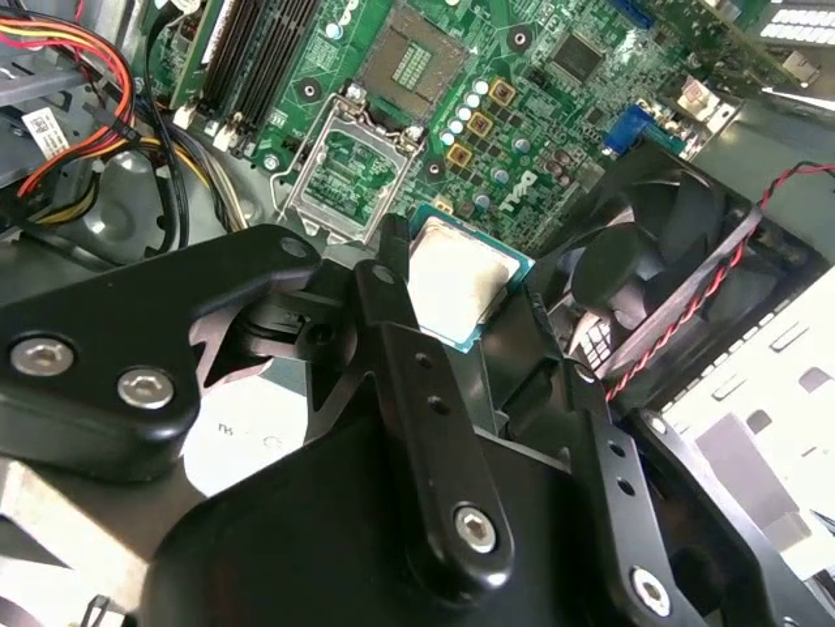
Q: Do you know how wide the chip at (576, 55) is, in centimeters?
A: about 2.1 cm
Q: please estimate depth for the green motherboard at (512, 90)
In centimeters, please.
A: about 25.3 cm
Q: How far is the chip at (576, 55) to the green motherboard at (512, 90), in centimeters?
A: about 3.5 cm
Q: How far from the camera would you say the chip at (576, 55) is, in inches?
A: about 9.9 in
